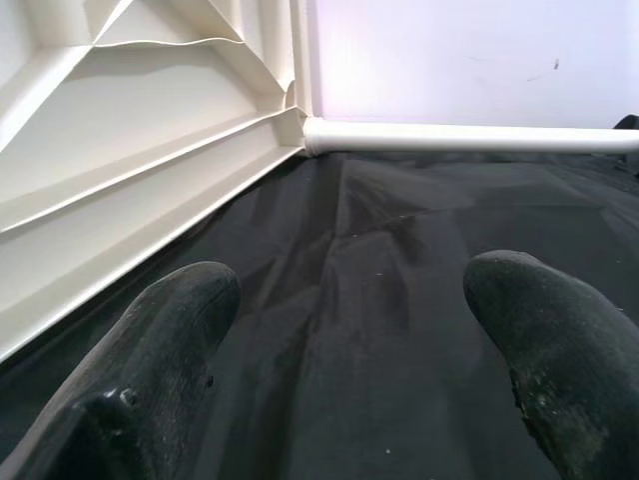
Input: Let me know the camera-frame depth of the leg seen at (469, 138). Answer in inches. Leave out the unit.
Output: 20.6
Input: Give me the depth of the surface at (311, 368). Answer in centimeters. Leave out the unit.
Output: 16.9
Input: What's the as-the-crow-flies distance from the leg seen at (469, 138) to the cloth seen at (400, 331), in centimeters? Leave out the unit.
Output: 40.4
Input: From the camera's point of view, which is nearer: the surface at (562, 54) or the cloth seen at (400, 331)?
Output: cloth seen at (400, 331)
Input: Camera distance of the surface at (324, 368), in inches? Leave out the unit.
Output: 6.6
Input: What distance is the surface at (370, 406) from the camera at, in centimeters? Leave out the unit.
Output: 15.2
